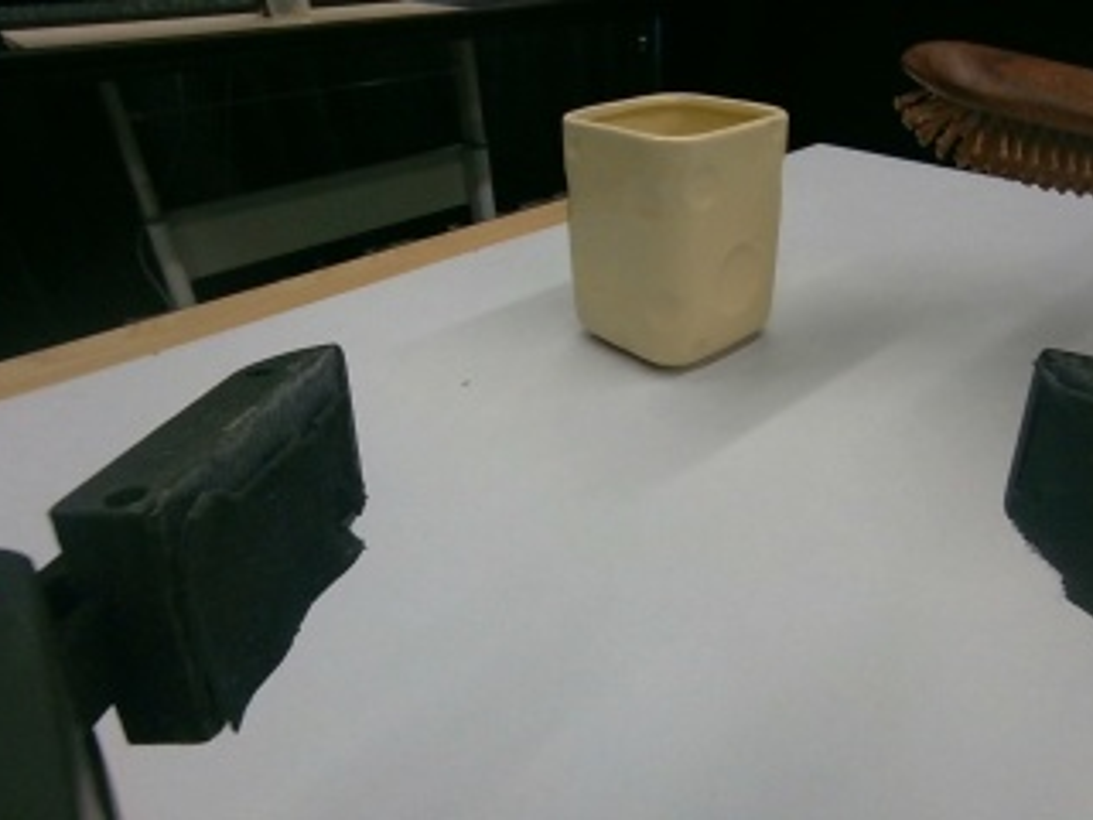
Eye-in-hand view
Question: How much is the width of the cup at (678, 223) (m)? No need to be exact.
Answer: ~0.10 metres.

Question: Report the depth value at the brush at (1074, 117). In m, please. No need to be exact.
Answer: ~0.29 metres.

